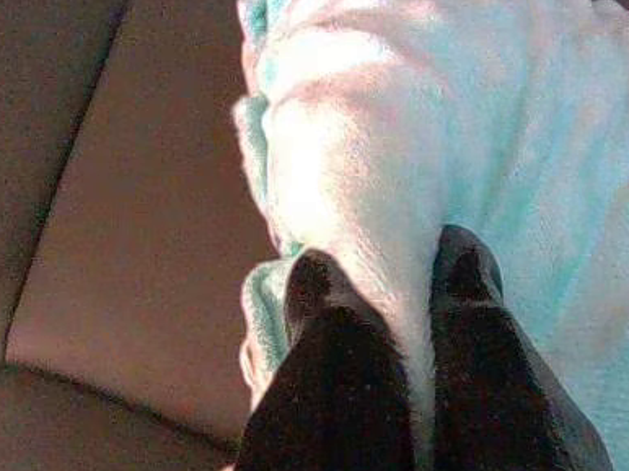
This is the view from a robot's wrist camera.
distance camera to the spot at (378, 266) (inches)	3.1
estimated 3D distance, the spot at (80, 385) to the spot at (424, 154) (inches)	9.5
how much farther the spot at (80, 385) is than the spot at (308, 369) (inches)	8.9
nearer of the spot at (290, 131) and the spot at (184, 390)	spot at (290, 131)
